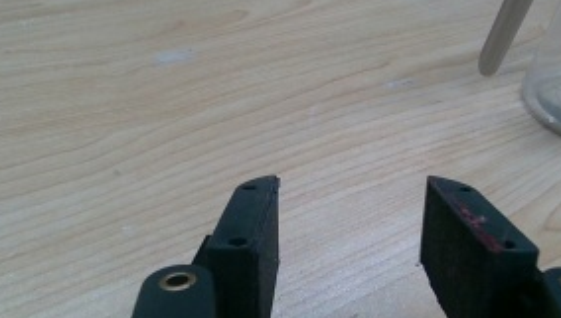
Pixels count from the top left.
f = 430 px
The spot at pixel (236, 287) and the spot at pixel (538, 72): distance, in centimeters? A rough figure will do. Roughly 20 cm.
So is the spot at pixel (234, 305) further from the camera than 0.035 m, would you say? Yes.
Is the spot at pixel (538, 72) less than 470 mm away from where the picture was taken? Yes.
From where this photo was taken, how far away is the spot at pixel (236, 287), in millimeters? Roughly 74 mm.
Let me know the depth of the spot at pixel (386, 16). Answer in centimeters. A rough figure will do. Roughly 29 cm.
